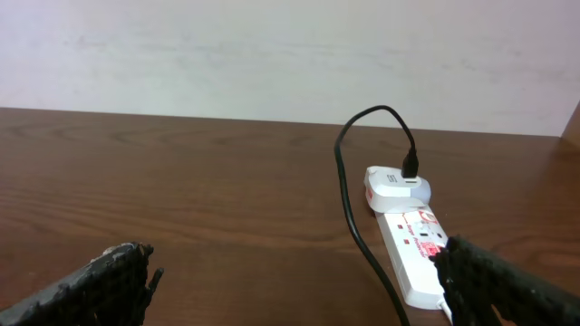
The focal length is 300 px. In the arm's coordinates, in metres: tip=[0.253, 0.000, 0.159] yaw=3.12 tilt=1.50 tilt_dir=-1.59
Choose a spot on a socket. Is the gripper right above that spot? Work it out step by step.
Socket: pixel (412, 249)
Spot straight below the gripper: below the picture
Error right in the picture ≈ 0.129 m
Error up in the picture ≈ 0.152 m
Picture right, in the arm's axes = (cos(yaw), sin(yaw)) = (cos(3.12), sin(3.12)) = (-1.000, 0.022)
Picture up, in the arm's axes = (-sin(yaw), cos(yaw)) = (-0.022, -1.000)
Move = error right · picture right + error up · picture up = 0.129 · (-1.000, 0.022) + 0.152 · (-0.022, -1.000) = (-0.132, -0.149) m
Goal = tip + move = (0.253, 0.000) + (-0.132, -0.149) = (0.121, -0.149) m
Length of the move = √((-0.132)² + (-0.149)²) = 0.199 m
Lined up (within 0.02 m)? 0.199 ≥ 0.02, so no
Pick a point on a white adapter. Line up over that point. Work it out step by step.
White adapter: pixel (396, 185)
Spot straight below the gripper: below the picture
Error right in the picture ≈ 0.125 m
Error up in the picture ≈ 0.218 m
Picture right, in the arm's axes = (cos(yaw), sin(yaw)) = (cos(3.12), sin(3.12)) = (-1.000, 0.022)
Picture up, in the arm's axes = (-sin(yaw), cos(yaw)) = (-0.022, -1.000)
Move = error right · picture right + error up · picture up = 0.125 · (-1.000, 0.022) + 0.218 · (-0.022, -1.000) = (-0.130, -0.215) m
Goal = tip + move = (0.253, 0.000) + (-0.130, -0.215) = (0.123, -0.215) m
Length of the move = √((-0.130)² + (-0.215)²) = 0.251 m
Lined up to begin with (within 0.02 m)? 0.251 ≥ 0.02, so no
